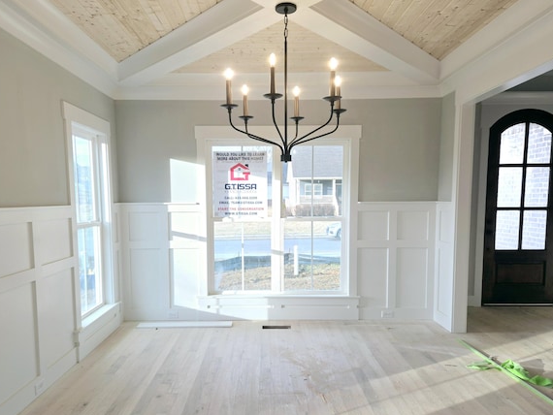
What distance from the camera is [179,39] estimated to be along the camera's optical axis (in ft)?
9.78

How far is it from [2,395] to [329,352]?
2.46 meters

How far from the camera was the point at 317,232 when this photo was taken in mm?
3853

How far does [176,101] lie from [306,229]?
2060 millimetres

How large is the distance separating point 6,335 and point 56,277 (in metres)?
0.60

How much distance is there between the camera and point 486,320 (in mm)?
3849

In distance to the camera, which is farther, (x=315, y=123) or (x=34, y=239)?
(x=315, y=123)

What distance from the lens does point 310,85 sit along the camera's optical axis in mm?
3630

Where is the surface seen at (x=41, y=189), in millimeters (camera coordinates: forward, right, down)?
(2407, -1763, -133)

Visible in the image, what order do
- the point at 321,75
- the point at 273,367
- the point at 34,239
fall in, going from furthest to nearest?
the point at 321,75
the point at 273,367
the point at 34,239

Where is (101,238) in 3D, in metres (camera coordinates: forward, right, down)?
(3.35, -1.82, 0.32)

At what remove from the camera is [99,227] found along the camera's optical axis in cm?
333

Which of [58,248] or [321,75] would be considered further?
[321,75]

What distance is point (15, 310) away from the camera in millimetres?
2096

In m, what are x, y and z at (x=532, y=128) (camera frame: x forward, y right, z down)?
(4.30, 3.22, -0.99)

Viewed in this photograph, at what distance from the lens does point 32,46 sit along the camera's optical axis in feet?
7.65

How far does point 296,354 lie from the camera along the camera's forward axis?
2988 millimetres

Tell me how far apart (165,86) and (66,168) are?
1.44 m

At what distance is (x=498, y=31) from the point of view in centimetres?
265

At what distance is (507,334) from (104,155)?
15.1 ft

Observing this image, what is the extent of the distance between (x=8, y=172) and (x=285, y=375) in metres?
2.48

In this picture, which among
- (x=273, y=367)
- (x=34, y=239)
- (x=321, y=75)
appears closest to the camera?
(x=34, y=239)
